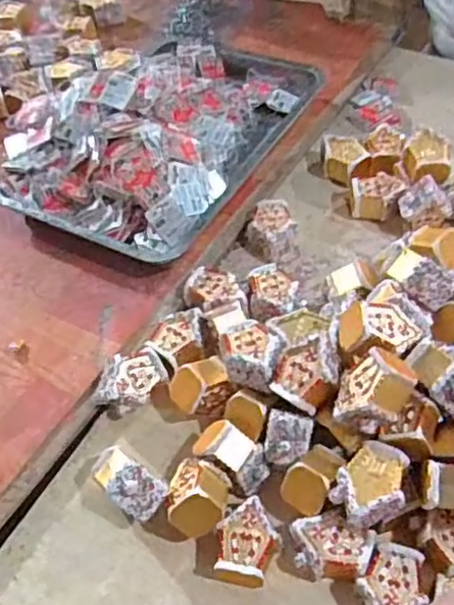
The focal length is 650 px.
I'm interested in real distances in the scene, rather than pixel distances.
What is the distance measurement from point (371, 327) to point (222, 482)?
0.23 meters

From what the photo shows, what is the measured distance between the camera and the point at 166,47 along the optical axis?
46.68 inches

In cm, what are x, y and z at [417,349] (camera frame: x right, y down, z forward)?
(20.0, 5.0, 67.3)

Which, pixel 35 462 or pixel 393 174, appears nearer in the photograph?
pixel 35 462

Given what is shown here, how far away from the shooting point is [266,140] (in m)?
1.05

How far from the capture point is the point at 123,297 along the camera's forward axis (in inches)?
34.84

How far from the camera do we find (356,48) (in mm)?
1195

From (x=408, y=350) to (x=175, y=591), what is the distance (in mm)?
348

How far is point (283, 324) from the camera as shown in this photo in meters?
0.75

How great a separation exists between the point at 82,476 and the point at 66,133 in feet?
1.72

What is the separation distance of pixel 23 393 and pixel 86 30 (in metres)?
0.80

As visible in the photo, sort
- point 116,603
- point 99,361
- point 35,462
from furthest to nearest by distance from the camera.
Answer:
point 99,361 > point 35,462 > point 116,603

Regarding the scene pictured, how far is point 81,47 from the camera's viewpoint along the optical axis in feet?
4.05

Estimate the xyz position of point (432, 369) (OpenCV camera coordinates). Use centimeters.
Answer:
(21.3, 7.0, 66.5)

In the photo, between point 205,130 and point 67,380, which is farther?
point 205,130

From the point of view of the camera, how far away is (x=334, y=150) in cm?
101.8

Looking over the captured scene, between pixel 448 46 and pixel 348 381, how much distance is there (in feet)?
3.06

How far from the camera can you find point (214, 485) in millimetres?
661

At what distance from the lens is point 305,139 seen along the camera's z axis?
1.06m

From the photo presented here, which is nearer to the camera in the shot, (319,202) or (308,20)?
(319,202)

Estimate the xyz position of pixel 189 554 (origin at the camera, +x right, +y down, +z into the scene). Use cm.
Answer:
(-4.0, 27.0, 67.7)

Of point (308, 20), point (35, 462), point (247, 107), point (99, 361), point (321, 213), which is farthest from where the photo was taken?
point (308, 20)

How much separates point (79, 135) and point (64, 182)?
0.260 ft
